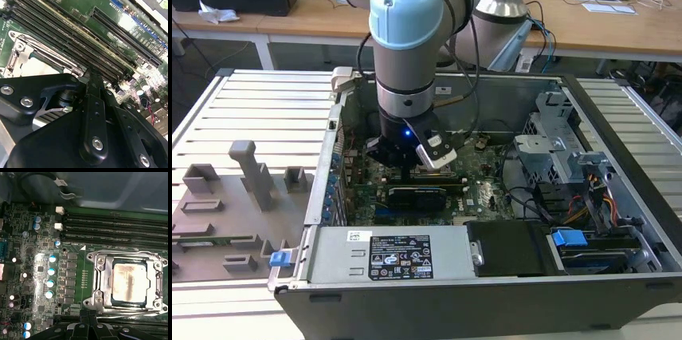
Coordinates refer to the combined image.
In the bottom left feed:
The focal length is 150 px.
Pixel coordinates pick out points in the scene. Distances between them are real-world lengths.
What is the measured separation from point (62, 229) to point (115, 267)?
0.076 m

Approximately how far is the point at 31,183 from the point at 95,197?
0.072 metres

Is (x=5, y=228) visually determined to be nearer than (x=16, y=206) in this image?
Yes

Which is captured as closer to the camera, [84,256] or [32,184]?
[32,184]

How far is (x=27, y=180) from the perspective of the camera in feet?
0.463

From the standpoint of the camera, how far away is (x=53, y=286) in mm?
173

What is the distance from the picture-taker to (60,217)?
16.8 cm

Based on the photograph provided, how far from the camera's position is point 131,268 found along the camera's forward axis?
0.176 metres

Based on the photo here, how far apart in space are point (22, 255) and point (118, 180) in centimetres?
13.3

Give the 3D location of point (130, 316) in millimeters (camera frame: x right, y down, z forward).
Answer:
(54, 71, 174)

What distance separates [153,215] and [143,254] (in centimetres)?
5.4

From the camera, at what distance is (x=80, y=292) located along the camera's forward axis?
17.5cm

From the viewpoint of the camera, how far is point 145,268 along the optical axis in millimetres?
177

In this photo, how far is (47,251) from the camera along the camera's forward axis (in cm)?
18.0

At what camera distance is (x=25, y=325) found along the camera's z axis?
15.8cm

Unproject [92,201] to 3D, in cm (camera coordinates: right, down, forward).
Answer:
(1.0, -6.8, 18.5)

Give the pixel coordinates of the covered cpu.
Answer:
[129, 282]
